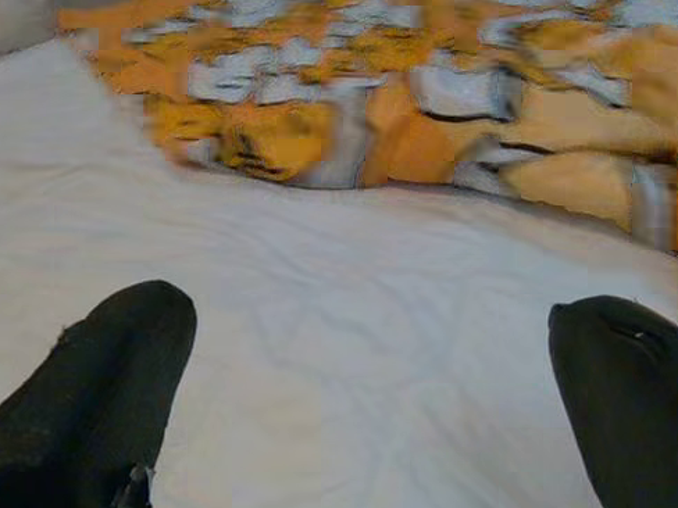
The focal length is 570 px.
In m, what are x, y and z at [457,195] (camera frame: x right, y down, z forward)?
(0.105, -0.052, 0.516)

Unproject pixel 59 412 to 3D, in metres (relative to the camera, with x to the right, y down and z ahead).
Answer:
(-0.031, 0.018, 0.062)

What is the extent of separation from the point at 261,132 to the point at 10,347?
29.3 cm

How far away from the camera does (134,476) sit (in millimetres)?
74

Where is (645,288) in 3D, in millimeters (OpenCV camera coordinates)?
(215, 24, 408)

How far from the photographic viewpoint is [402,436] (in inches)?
13.34

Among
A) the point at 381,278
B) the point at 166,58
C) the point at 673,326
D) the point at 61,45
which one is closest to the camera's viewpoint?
the point at 673,326

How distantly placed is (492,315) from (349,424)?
0.426 ft

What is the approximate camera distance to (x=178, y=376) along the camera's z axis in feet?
0.322

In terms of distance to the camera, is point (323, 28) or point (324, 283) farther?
point (323, 28)

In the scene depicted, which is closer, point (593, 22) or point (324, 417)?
point (324, 417)

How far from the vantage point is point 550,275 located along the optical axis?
0.427m

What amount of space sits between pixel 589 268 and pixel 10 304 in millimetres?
462

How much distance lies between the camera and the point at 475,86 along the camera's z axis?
0.480 meters

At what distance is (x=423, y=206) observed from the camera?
0.512 meters

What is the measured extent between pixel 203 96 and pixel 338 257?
0.371 metres

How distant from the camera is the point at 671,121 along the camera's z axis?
45.6 centimetres

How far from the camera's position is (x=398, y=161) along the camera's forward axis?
517 mm

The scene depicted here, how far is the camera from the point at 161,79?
79.4cm

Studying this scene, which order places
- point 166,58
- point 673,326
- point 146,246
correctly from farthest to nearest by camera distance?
1. point 166,58
2. point 146,246
3. point 673,326

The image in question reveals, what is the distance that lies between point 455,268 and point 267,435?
192 millimetres

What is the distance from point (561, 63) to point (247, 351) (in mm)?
411

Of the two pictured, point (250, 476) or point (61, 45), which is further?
point (61, 45)
